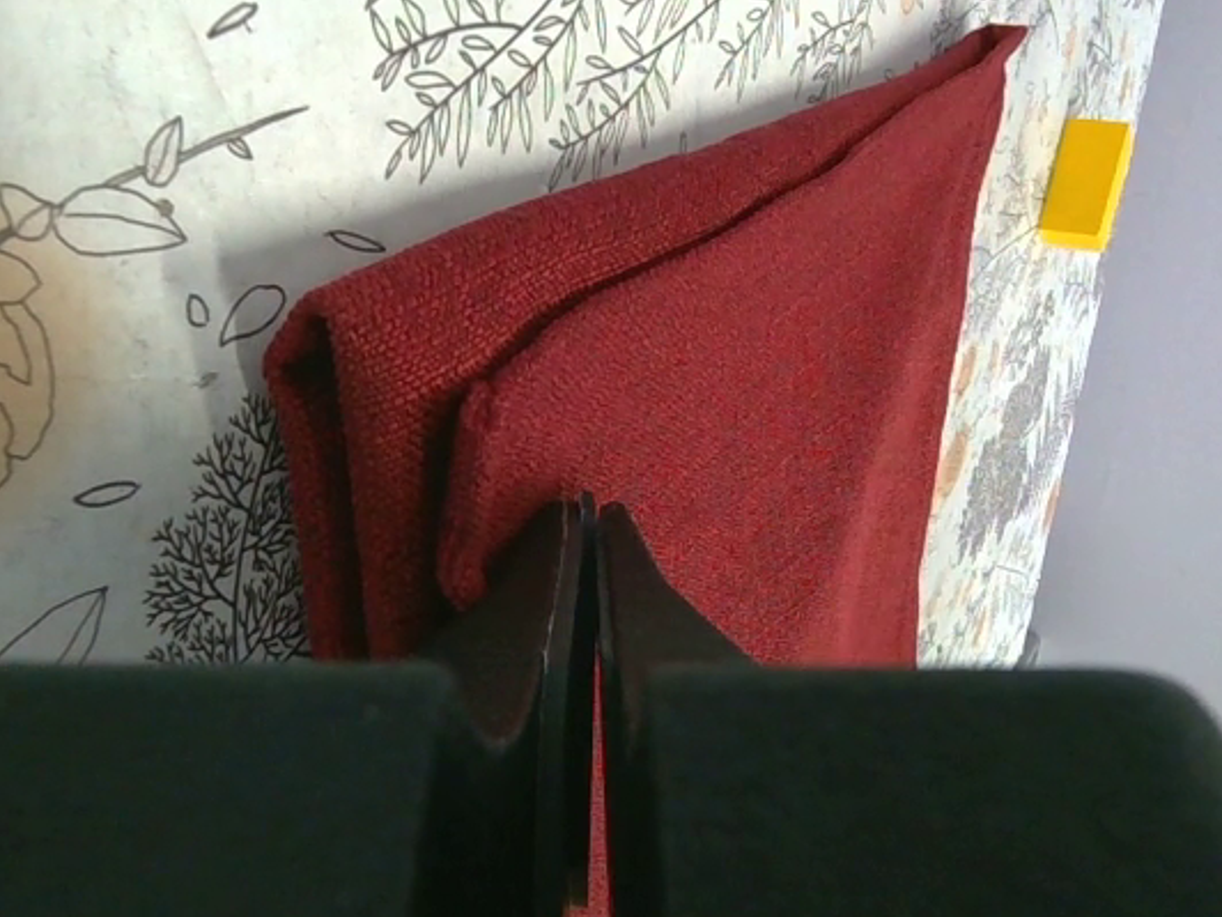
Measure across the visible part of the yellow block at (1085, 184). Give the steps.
True size ≈ 5.4 cm
Opposite edges: (1070, 246), (1102, 122)
Size in pixels = √((1102 - 1070)² + (246 - 122)²) = 128 px
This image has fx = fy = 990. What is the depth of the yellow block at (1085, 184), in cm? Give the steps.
Depth = focal length × true size / size in pixels = 990 × 5.4 / 128 = 41.8 cm
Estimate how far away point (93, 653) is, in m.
0.093
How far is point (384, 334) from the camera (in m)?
0.104
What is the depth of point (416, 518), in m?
0.114
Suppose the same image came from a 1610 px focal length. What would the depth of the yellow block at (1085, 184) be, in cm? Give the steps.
Depth = focal length × true size / size in pixels = 1610 × 5.4 / 128 = 67.9 cm
